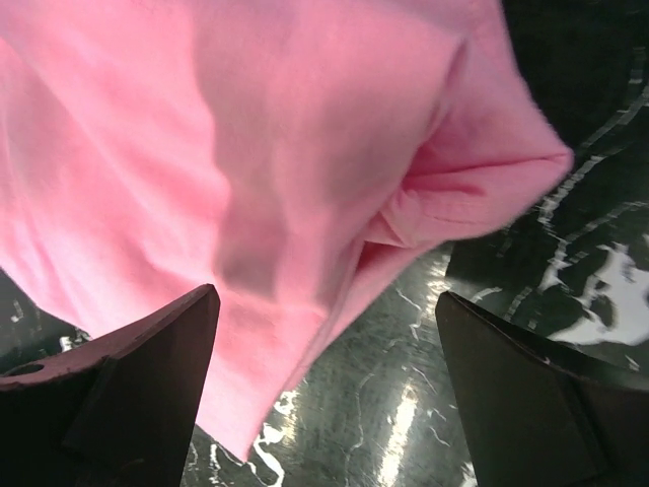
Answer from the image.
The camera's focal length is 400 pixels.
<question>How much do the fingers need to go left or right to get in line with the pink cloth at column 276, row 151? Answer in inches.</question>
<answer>Roughly 0.5 inches to the left.</answer>
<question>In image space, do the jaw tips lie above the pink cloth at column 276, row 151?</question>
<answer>No.</answer>
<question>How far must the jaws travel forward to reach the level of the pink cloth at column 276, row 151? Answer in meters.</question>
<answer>0.010 meters along the approach axis.</answer>
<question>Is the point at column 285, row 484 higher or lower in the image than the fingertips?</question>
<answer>The point at column 285, row 484 is lower in the image.</answer>
